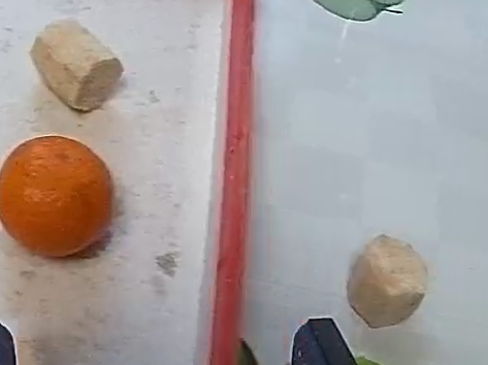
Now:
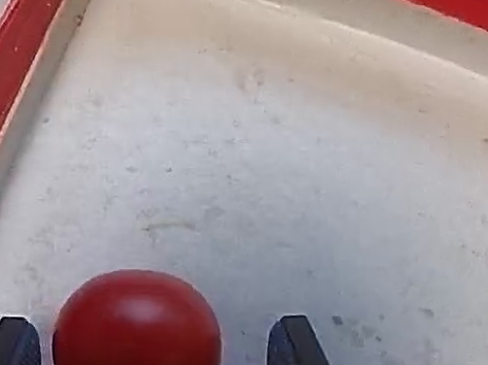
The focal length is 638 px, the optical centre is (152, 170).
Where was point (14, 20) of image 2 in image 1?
out of view
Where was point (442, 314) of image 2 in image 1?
[19, 31]
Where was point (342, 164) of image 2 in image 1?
out of view
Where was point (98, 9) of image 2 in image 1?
out of view
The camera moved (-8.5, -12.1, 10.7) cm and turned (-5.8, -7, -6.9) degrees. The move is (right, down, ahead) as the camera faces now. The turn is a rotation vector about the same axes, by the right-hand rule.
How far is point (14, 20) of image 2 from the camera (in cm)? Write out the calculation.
In image 1: out of view, so can't triangulate
Depth ≈ 13.6 cm
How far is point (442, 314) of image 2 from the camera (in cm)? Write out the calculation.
In image 1: (19, 31)
Lens distortion: too large to triangulate
Depth ≈ 14.0 cm
